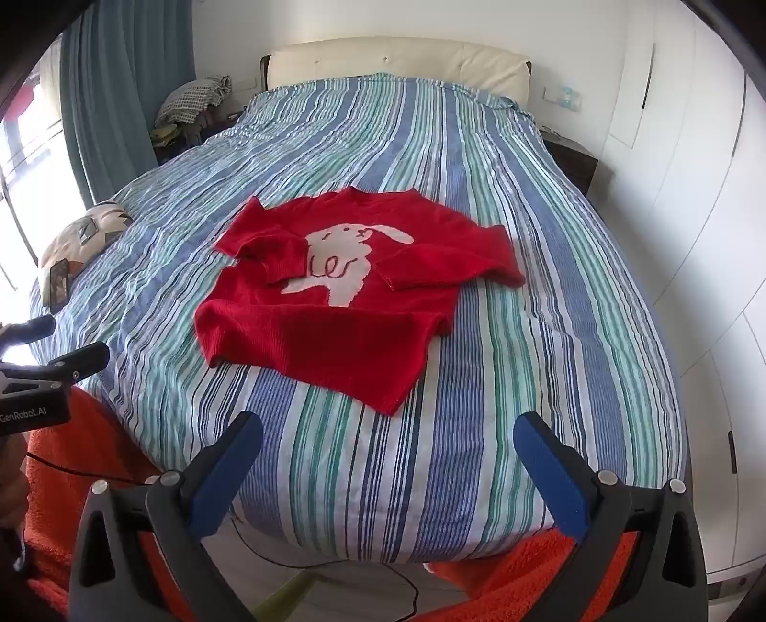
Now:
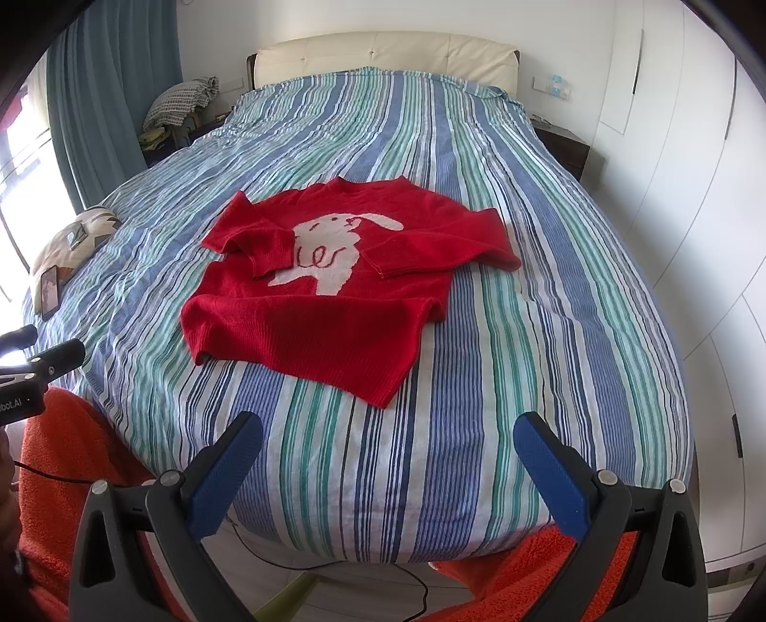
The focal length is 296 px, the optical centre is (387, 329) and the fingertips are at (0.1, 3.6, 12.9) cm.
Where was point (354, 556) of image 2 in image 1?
[356, 554]
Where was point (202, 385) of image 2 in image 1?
[215, 387]
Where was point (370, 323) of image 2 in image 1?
[380, 335]
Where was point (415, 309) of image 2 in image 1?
[423, 323]
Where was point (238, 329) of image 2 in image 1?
[252, 334]
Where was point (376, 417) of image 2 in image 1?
[383, 424]
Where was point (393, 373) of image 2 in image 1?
[400, 383]
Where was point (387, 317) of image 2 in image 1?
[396, 329]
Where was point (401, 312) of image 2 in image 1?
[410, 324]
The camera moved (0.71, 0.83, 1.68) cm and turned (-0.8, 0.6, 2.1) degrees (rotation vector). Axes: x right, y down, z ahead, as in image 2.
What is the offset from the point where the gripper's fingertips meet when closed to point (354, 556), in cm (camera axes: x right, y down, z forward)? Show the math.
Match in image 1: (356, 554)
Lens distortion: too large to triangulate
Estimated depth ≈ 24.1 cm
Right of the camera ≈ -3.4 cm
Down from the camera ≈ 23.7 cm
From the fingertips = (right, down, depth) - fingertips = (-3.4, 23.7, 24.1) - (0.1, 3.6, 12.9) = (-3.5, 20.1, 11.2) cm
Between the fingers? no
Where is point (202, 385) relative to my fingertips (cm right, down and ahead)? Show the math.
Match in image 1: (215, 387)
Lens distortion: too large to triangulate
Estimated depth ≈ 28.3 cm
Right of the camera ≈ -21.0 cm
Down from the camera ≈ 6.3 cm
From the fingertips = (right, down, depth) - fingertips = (-21.0, 6.3, 28.3) - (0.1, 3.6, 12.9) = (-21.1, 2.7, 15.4) cm
Between the fingers? no
